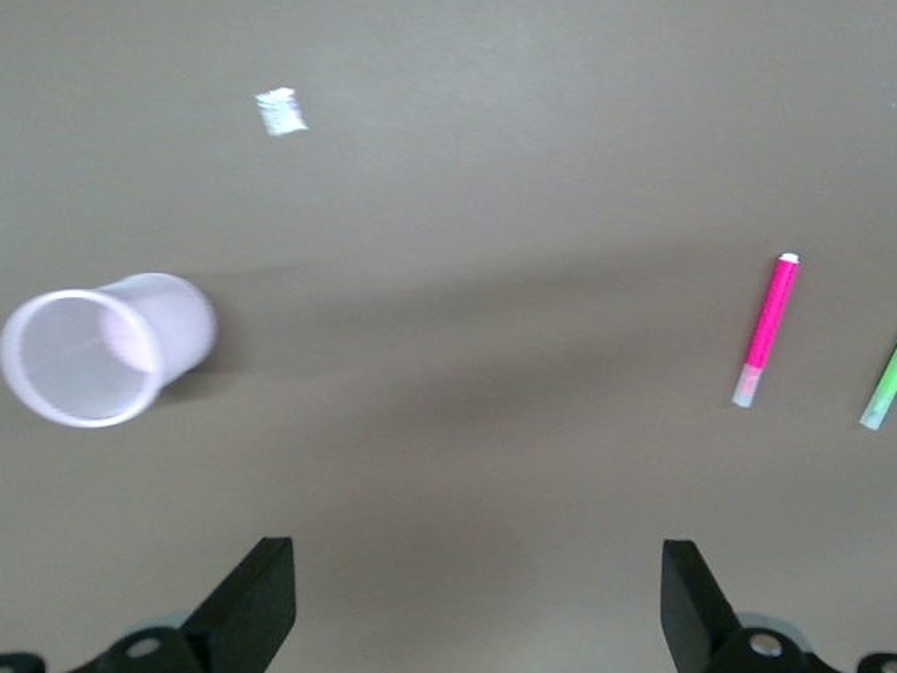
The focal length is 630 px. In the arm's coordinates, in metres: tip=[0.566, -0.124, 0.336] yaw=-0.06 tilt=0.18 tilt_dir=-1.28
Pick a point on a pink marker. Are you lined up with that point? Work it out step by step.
Pink marker: at (783, 275)
Where the gripper would land: (478, 289)
Offset right in the image ≈ 0.245 m
Offset up in the image ≈ 0.004 m
Image right, in the arm's axes = (cos(yaw), sin(yaw)) = (cos(-0.06), sin(-0.06)) = (0.998, -0.060)
Image up, in the arm's axes = (-sin(yaw), cos(yaw)) = (0.060, 0.998)
Move = offset right · image right + offset up · image up = 0.245 · (0.998, -0.060) + 0.004 · (0.060, 0.998) = (0.245, -0.011) m
New position = tip + move = (0.566, -0.124) + (0.245, -0.011) = (0.811, -0.135) m
Distance to move = √(0.245² + (-0.011)²) = 0.245 m
Lined up (within 0.02 m)? 0.245 ≥ 0.02, so no
